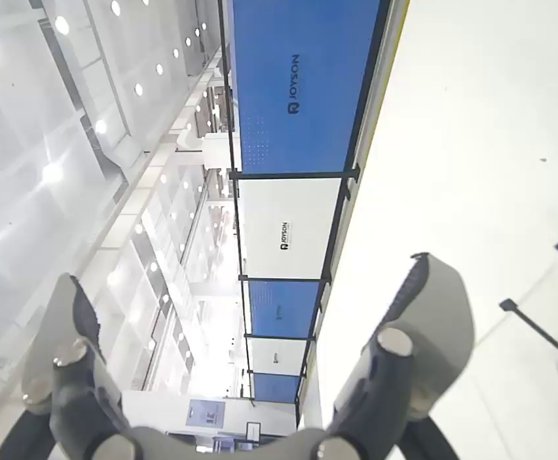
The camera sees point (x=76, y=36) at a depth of 382.2 cm.
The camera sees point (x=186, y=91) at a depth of 642.6 cm.
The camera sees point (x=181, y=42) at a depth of 620.5 cm.
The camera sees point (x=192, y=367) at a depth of 571.2 cm.
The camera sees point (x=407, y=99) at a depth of 33.6 cm.
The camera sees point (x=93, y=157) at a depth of 391.0 cm.
